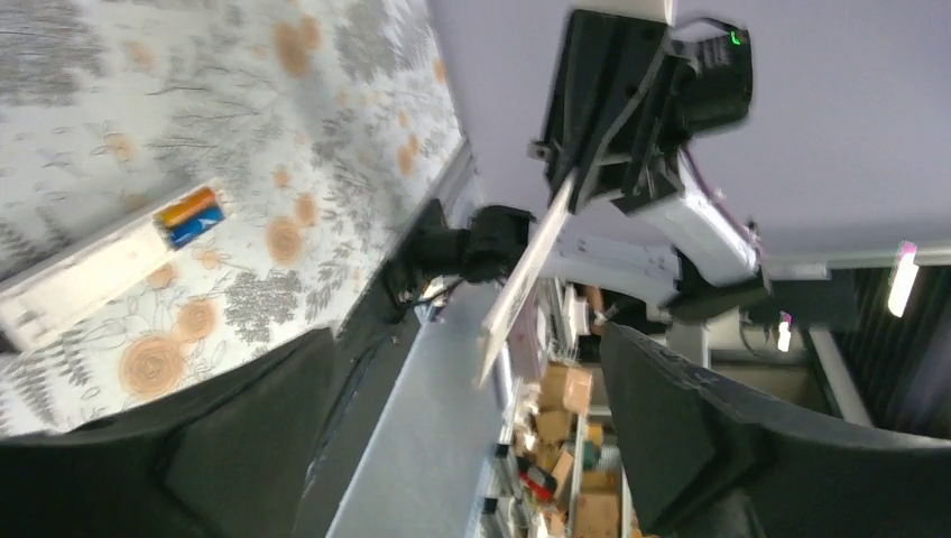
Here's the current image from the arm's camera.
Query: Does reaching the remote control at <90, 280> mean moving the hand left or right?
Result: left
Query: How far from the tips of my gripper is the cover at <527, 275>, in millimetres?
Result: 63 millimetres
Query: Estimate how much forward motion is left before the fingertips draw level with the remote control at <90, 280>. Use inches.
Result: 2.7 inches
